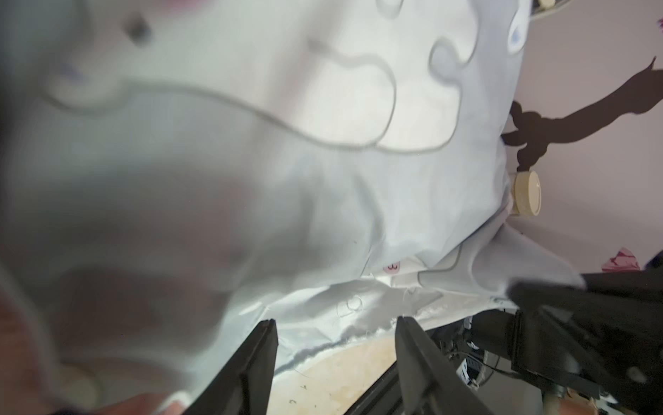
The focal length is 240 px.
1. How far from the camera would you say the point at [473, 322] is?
~396 mm
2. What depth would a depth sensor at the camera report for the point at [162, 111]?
~70 mm
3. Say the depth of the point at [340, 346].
~234 mm
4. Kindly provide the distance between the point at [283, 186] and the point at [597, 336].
~200 mm
